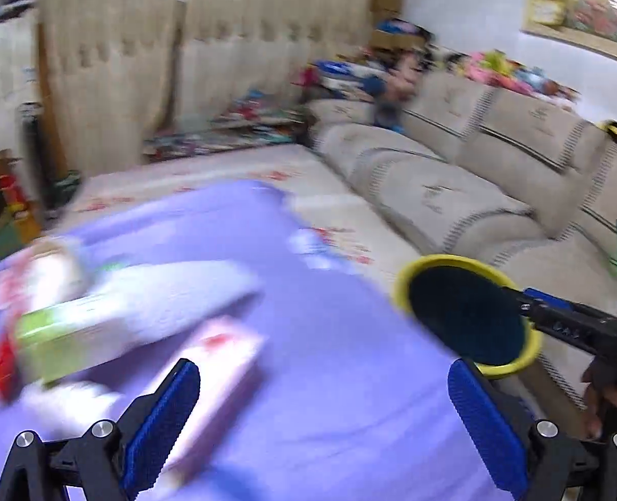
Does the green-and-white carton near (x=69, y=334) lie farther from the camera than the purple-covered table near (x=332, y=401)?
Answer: no
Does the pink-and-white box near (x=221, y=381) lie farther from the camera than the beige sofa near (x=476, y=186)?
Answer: no
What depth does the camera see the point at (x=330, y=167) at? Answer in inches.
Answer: The point at (x=330, y=167) is at a depth of 80.0 in.
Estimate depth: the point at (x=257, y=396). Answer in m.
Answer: In camera coordinates, the point at (x=257, y=396) has a depth of 0.234 m.
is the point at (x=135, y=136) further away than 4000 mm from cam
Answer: no
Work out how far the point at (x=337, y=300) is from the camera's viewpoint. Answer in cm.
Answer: The range from the camera to the point at (x=337, y=300) is 32.8 cm.
